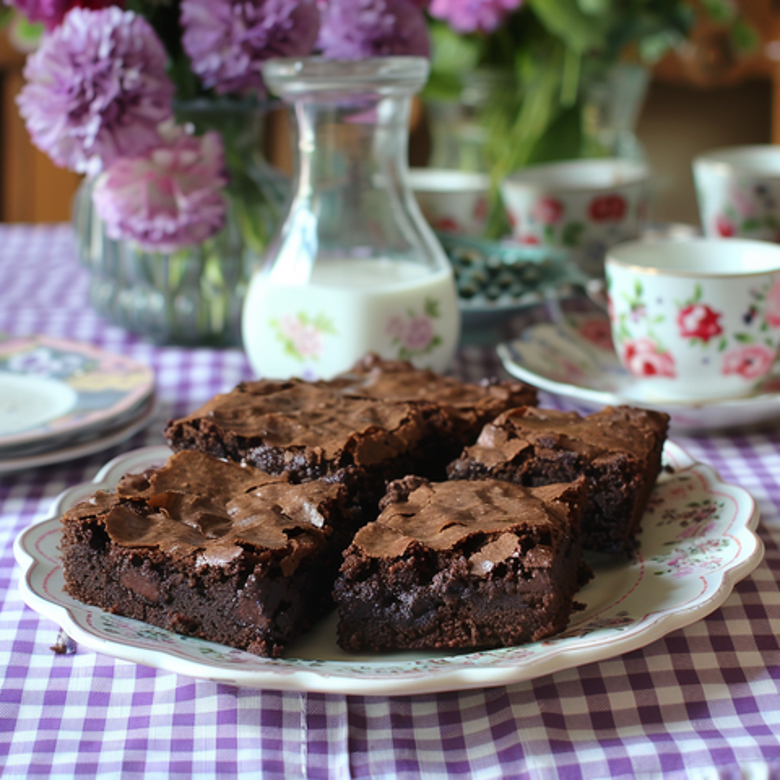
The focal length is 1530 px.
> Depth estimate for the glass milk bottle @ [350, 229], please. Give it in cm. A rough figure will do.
Roughly 75 cm.
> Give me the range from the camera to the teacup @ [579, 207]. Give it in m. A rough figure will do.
Roughly 0.91 m.
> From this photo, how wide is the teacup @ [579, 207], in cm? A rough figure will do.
Roughly 8 cm.
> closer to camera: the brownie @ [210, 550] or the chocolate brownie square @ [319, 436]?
The brownie.
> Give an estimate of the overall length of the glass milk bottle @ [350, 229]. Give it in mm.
Roughly 151 mm.
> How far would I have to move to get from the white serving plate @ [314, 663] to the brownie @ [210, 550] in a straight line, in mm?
Roughly 53 mm.
